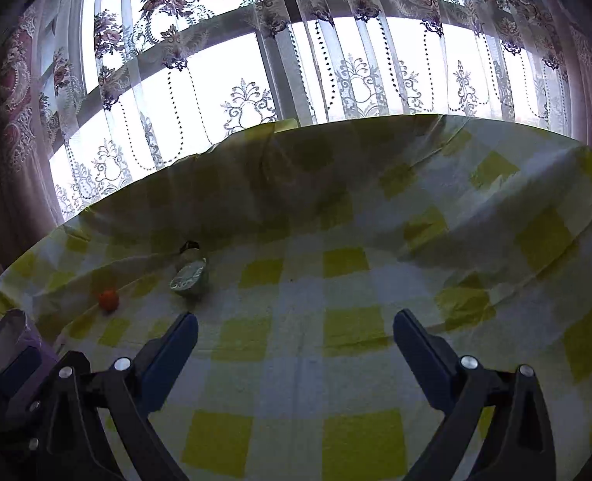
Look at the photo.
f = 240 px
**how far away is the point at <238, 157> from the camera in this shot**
39.8 cm

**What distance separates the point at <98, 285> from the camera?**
33.6 cm

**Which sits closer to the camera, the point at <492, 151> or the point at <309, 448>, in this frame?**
the point at <309, 448>

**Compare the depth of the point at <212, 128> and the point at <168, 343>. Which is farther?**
the point at <212, 128>

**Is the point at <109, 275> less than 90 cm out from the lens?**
yes

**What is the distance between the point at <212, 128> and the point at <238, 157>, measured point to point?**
14.4 cm

